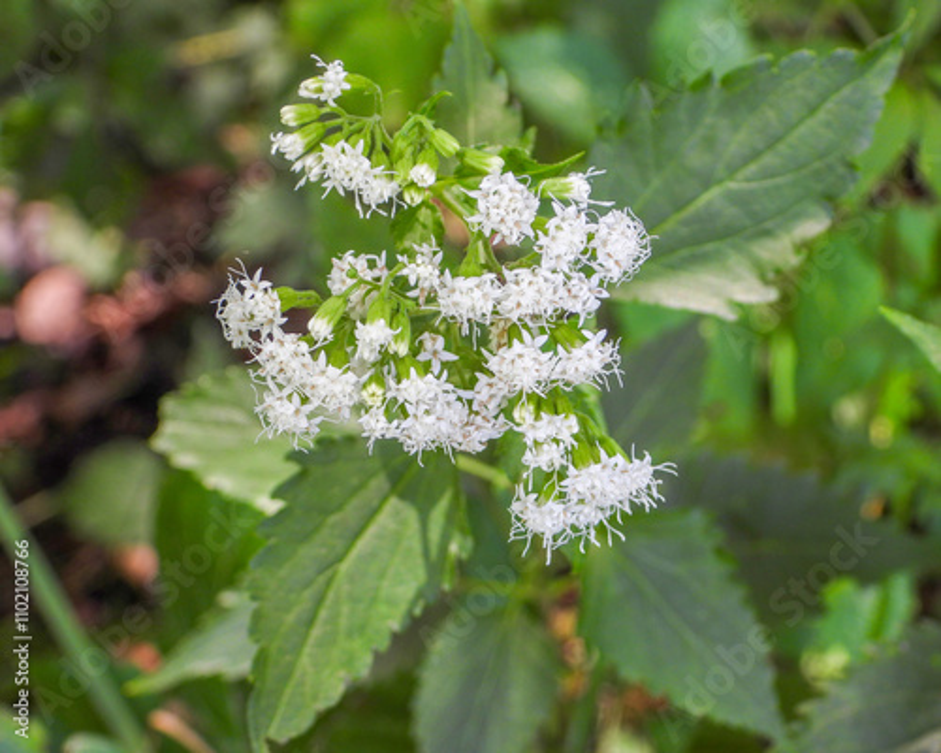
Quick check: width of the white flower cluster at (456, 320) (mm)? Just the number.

62

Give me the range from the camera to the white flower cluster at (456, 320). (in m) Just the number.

0.17

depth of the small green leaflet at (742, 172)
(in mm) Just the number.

195

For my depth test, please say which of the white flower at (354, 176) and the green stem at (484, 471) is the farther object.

green stem

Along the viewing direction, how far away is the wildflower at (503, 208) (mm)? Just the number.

168

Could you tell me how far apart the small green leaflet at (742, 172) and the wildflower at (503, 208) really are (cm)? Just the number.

4

